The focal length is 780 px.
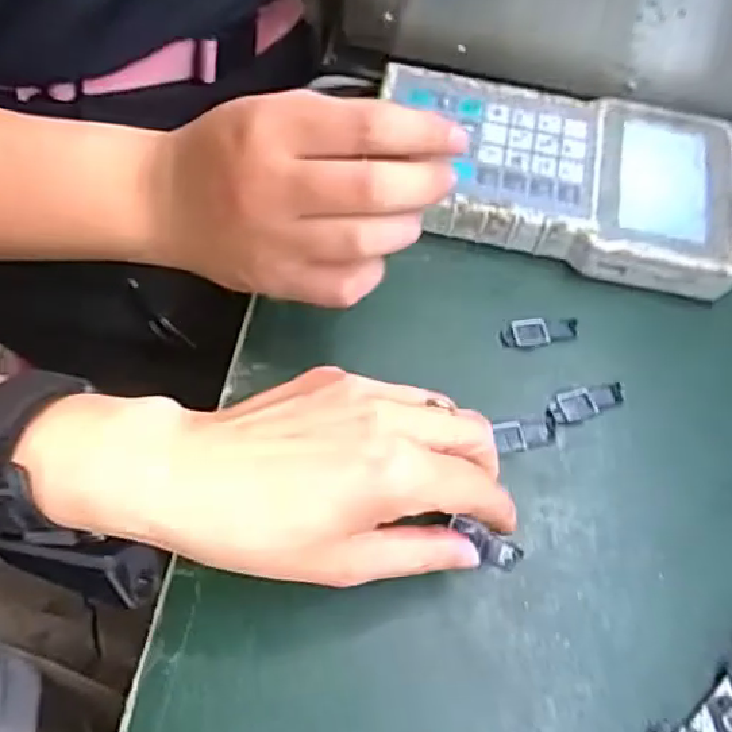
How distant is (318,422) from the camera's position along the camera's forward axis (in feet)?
0.921

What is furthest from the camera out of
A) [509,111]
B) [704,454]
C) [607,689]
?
[509,111]

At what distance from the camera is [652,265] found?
0.403 m

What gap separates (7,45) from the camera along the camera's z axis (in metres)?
0.442

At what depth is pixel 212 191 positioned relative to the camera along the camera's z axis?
34.4 centimetres

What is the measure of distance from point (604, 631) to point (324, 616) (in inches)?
4.72

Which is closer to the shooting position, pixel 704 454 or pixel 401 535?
pixel 401 535

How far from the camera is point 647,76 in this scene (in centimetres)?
44.8

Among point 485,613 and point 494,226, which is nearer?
point 485,613

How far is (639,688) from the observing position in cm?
32.3

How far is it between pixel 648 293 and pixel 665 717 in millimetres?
210

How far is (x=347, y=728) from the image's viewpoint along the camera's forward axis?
1.017ft

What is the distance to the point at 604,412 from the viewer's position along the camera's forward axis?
384 mm

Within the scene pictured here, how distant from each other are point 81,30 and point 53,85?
0.041 meters

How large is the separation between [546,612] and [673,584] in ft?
0.194

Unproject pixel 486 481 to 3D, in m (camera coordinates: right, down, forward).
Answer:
(0.047, 0.044, 0.301)

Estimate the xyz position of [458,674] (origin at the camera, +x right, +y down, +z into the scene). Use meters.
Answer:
(0.038, 0.127, 0.322)

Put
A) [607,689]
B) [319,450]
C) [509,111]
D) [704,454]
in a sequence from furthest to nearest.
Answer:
[509,111]
[704,454]
[607,689]
[319,450]

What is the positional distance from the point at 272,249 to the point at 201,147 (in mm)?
57

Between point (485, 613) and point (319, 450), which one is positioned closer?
point (319, 450)

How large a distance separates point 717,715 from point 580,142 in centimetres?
28.9

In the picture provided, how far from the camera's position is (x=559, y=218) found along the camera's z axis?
1.317ft

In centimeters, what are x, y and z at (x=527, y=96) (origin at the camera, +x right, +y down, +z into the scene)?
(9.2, -15.3, 44.3)
